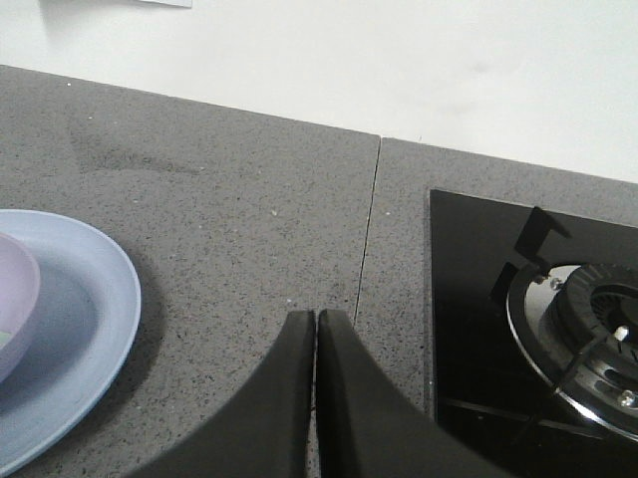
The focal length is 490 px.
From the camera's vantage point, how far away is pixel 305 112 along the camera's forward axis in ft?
1.970

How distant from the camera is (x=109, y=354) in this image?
31.2 cm

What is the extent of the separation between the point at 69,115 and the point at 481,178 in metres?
0.465

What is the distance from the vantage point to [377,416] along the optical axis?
74mm

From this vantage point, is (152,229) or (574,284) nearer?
(574,284)

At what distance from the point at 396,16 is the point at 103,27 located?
33.6cm

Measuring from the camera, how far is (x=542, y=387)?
33.7 cm

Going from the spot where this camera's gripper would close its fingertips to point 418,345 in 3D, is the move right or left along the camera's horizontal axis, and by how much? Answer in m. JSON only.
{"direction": "right", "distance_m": 0.073}

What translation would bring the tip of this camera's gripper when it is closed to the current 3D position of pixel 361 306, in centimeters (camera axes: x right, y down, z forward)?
(3.4, 3.5, 26.5)

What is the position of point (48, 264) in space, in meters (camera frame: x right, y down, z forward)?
(-0.198, 0.031, 0.369)

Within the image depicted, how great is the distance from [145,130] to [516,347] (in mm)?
430

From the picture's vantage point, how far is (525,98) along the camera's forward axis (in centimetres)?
54.2

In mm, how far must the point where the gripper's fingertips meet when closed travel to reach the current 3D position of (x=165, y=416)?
220

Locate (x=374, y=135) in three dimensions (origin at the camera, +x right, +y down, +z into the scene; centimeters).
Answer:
(6.8, -10.5, 59.9)

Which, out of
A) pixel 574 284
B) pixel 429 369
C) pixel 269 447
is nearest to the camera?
pixel 269 447

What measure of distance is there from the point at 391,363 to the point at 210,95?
40.9cm

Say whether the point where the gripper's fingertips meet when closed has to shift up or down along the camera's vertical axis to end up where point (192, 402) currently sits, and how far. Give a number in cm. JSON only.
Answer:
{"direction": "down", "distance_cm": 8.2}

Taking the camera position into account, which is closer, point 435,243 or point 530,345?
point 530,345

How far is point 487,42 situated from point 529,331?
304 mm

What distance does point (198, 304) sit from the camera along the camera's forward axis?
36.9 centimetres

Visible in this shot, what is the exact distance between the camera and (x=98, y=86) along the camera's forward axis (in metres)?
0.619

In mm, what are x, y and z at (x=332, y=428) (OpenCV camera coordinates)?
(2, 33, 79)

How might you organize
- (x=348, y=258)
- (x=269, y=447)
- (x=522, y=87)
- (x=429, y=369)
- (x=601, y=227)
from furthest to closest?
(x=522, y=87) → (x=601, y=227) → (x=348, y=258) → (x=429, y=369) → (x=269, y=447)

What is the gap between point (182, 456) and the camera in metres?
0.062

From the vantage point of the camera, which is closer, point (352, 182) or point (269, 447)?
point (269, 447)

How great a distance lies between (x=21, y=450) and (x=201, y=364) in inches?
4.25

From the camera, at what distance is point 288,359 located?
0.299 feet
